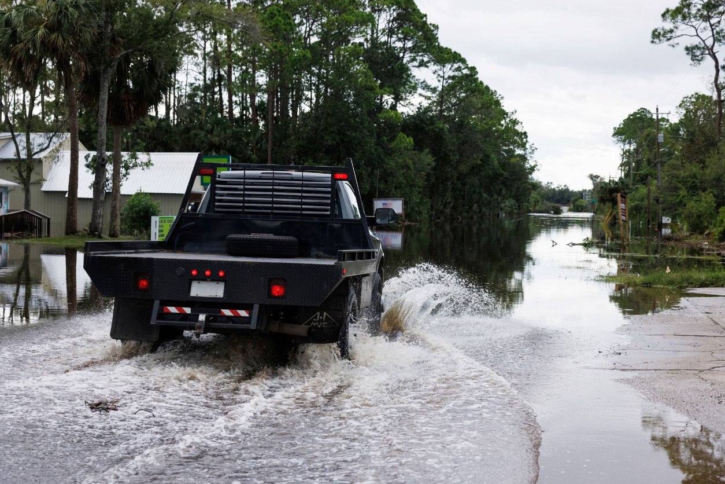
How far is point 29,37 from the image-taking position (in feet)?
81.3

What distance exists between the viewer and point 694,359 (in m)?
8.02

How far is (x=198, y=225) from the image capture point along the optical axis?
26.6 feet

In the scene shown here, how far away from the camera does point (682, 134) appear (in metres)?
72.5

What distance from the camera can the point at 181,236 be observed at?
26.6 feet

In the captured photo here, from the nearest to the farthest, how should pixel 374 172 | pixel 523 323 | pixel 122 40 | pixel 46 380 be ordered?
pixel 46 380
pixel 523 323
pixel 122 40
pixel 374 172

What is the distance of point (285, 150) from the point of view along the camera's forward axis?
4847 centimetres

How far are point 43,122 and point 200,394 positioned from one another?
38.0 metres

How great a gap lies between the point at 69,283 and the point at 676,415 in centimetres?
1160

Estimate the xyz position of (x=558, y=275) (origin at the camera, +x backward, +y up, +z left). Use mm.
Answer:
(-18240, -795, -4615)

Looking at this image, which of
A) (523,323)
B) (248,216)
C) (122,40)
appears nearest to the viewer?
(248,216)

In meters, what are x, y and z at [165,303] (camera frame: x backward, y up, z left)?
(-6.61, -0.53, 1.68)

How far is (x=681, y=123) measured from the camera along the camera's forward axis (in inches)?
2426

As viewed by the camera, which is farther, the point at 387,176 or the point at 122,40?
the point at 387,176

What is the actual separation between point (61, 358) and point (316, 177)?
10.2ft

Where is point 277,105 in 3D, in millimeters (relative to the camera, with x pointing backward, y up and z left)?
(-52853, 9318, 5810)

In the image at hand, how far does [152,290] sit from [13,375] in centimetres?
141

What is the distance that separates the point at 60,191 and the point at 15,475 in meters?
38.1

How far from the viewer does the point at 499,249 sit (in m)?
29.1

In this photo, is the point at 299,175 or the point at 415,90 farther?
the point at 415,90

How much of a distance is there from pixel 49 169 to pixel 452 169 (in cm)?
4212

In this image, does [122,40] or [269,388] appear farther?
[122,40]

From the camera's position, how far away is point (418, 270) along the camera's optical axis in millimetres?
17704
